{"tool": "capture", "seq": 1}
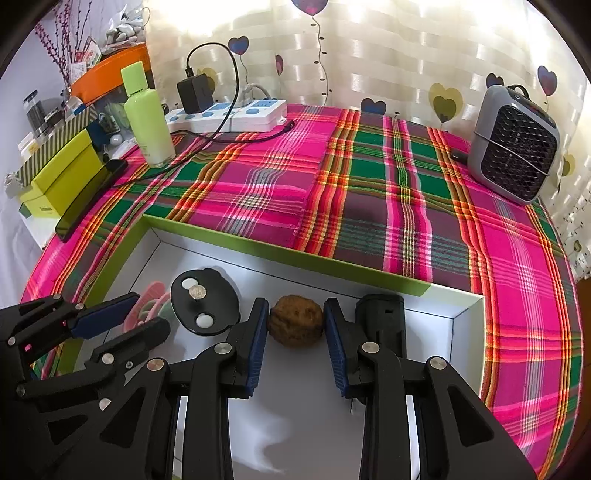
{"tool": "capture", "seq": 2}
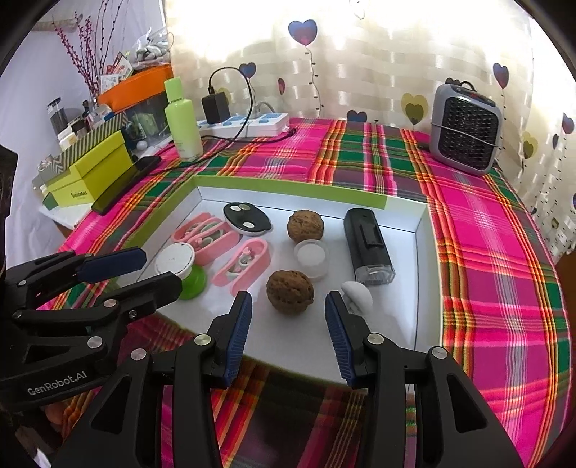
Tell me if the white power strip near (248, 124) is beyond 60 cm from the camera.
no
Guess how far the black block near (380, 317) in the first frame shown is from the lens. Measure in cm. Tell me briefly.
10.8 cm, roughly.
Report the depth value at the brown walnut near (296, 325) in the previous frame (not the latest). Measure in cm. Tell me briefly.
About 10.8 cm.
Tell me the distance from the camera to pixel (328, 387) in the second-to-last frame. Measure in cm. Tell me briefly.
About 10.7 cm from the camera.
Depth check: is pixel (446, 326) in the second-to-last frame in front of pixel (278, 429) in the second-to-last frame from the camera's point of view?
no
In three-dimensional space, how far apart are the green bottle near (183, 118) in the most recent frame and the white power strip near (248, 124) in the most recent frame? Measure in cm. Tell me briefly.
About 12.6 cm, straight-line.
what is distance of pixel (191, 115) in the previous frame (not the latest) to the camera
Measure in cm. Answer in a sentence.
It's roughly 30.8 cm from the lens.
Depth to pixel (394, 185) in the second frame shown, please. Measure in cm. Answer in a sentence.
That's 23.1 cm.
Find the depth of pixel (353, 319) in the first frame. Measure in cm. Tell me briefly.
Estimated at 12.7 cm.
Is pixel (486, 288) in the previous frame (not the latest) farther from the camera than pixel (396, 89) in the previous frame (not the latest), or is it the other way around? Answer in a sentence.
That would be pixel (396, 89) in the previous frame (not the latest).
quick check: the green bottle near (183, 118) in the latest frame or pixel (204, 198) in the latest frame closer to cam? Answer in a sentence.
Pixel (204, 198) in the latest frame is closer.
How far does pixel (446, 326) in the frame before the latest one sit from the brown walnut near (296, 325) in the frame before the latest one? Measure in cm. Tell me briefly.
Roughly 9.8 cm in a straight line.
